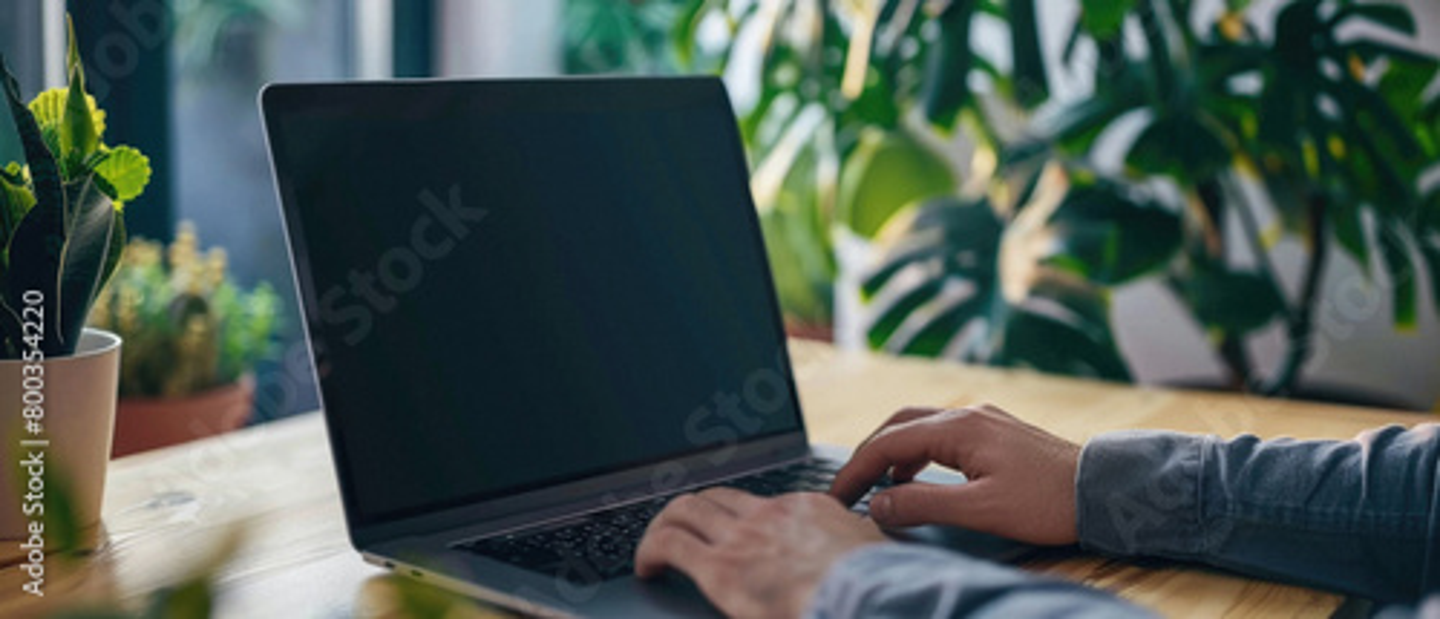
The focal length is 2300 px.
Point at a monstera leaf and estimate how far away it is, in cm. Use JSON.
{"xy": [974, 300], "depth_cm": 240.0}
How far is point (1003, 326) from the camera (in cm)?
230.4
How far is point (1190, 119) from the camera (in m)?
2.26
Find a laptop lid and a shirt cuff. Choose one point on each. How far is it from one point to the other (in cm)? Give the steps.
Laptop lid: at (528, 286), depth: about 133.7 cm
Shirt cuff: at (1141, 493), depth: about 125.9 cm
Offset in the image plane: about 36.1 cm
Depth offset = 133.7 - 125.9 = 7.8 cm
Straight-line distance = sqrt(offset in the image plane^2 + depth offset^2) = sqrt(36.1^2 + 7.8^2) = 36.9 cm
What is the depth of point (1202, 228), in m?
2.47
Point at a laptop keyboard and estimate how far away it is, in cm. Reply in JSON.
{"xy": [629, 525], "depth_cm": 125.6}
